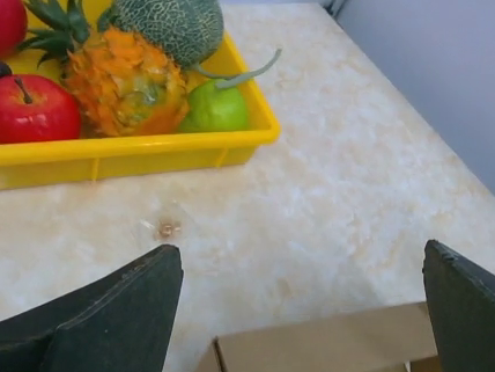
Suppose the right side of the image were blacked out. Would the part of the yellow tray located at column 30, row 165 be hidden?

No.

Taking max over x of the image's centre point and the yellow tray located at column 30, row 165, which would be picked, the centre or the object?

The centre.

